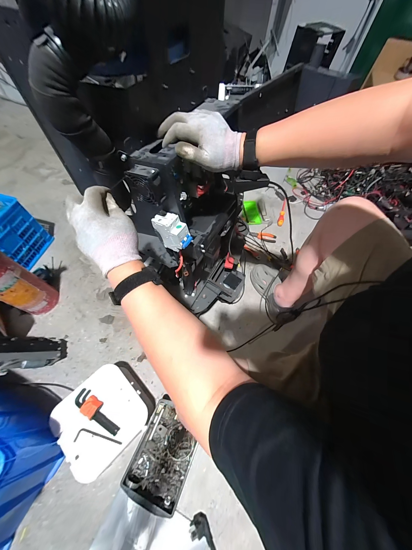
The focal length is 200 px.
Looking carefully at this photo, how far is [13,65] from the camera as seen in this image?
314 mm

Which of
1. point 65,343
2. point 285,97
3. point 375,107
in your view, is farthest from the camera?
point 65,343

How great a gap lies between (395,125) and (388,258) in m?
0.315

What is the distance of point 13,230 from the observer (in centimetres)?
87.8

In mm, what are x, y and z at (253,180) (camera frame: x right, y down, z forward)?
(97, -190, 399)

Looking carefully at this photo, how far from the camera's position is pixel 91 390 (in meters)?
0.661

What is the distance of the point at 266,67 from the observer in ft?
4.368

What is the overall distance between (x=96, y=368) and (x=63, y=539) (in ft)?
1.476

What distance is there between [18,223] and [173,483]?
1.179 meters

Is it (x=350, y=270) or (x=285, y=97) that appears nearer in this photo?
(x=350, y=270)

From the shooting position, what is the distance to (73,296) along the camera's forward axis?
921 mm

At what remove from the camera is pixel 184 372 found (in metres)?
0.235

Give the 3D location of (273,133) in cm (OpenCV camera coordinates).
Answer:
(11.7, -24.4, 34.3)

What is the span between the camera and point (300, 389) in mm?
312

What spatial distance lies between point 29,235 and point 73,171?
0.727m

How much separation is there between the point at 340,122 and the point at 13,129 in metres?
2.217

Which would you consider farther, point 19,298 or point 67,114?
point 19,298

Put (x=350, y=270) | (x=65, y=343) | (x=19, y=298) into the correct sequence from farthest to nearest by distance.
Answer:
(x=65, y=343), (x=19, y=298), (x=350, y=270)

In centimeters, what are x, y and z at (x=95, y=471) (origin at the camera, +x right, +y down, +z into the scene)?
(-31.2, 55.5, 56.1)

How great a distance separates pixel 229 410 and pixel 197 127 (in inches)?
16.35

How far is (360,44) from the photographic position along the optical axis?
5.500ft

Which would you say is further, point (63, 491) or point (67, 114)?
point (63, 491)

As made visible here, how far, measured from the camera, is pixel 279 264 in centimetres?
104.0
